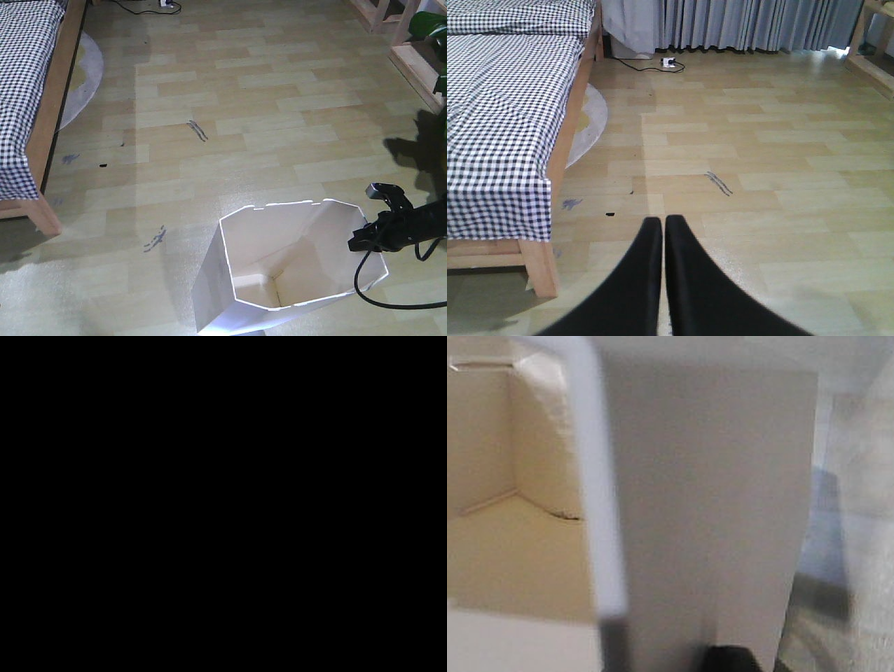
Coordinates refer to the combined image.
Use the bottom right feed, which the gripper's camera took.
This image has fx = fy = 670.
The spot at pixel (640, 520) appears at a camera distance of 0.093 m.
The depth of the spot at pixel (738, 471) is 0.162 m.
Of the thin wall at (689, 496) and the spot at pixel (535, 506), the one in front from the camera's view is the thin wall at (689, 496).
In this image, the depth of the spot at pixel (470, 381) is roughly 0.528 m.
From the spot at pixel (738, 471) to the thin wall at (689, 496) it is 0.046 m.
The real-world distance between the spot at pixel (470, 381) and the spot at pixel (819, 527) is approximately 0.426 m.
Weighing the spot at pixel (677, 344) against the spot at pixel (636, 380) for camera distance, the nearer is the spot at pixel (636, 380).
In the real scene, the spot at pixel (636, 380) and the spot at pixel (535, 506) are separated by 0.517 m, point to point.
